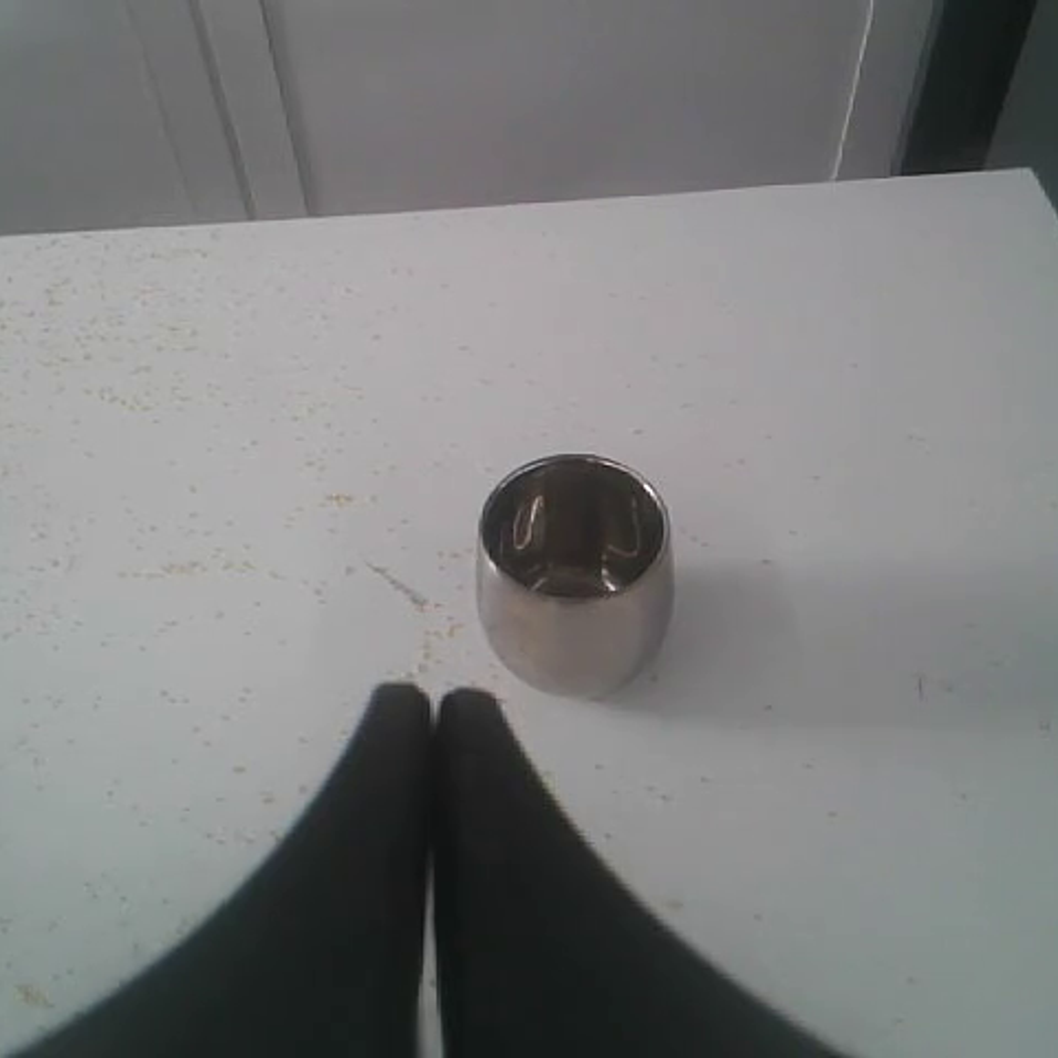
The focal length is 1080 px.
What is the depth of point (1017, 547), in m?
0.46
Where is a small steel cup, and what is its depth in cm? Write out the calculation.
Location: (576, 527)
Opposite edges: (574, 455), (574, 695)
Span in the image = 695 - 455 = 240 px
Real span ≈ 9.5 cm
Depth = focal length × real span / span in the image = 1080 × 9.5 / 240 = 42.8 cm
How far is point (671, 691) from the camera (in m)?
0.43
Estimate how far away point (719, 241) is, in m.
0.62
